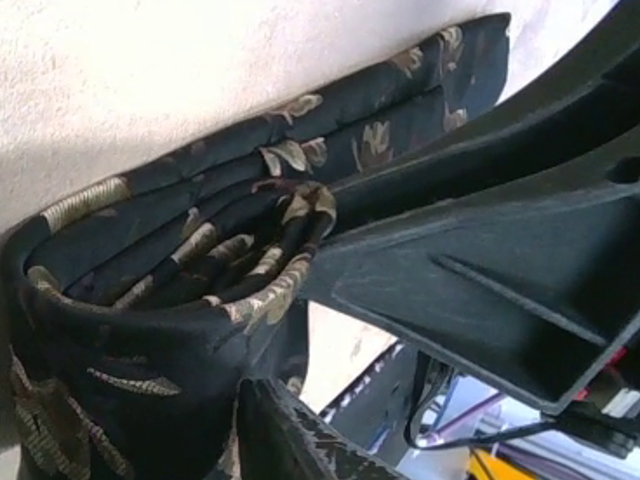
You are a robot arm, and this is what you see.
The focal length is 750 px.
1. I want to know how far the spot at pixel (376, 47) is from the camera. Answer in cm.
26.7
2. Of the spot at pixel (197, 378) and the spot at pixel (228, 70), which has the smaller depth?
spot at pixel (197, 378)
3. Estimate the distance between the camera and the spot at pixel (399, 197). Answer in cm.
21.2
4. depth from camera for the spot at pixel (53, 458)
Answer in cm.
13.1
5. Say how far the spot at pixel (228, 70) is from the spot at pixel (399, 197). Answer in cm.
5.9
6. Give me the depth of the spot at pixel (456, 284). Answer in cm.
19.7
